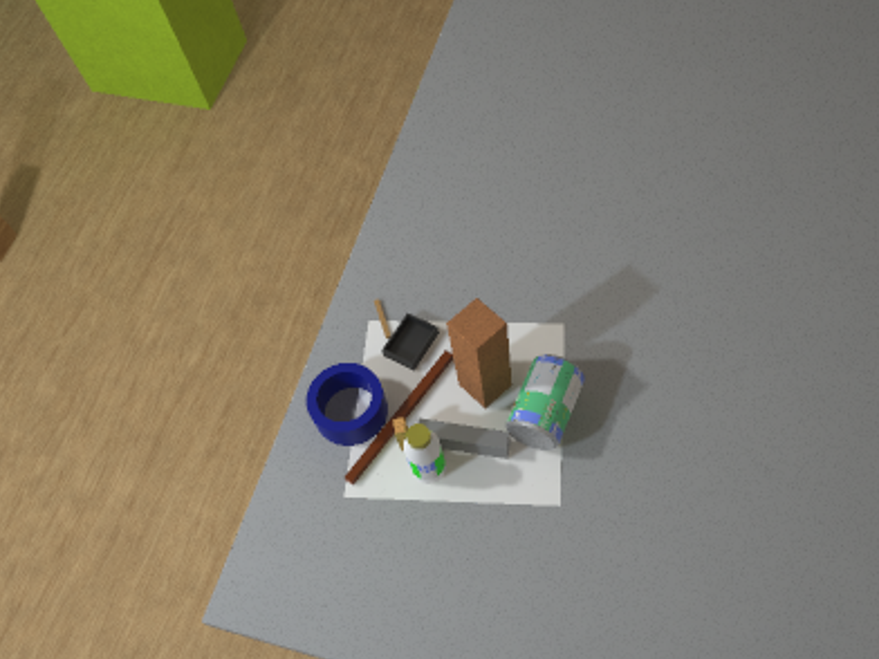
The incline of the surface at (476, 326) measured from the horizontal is 0 deg.
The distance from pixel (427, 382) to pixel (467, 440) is 12cm.
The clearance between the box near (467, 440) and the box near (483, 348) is 4cm.
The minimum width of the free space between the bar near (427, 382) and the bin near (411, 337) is 2cm.
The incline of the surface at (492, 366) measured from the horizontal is 90 deg.
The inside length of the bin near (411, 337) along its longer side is 6cm.
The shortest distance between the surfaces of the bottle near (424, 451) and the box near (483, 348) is 9cm.
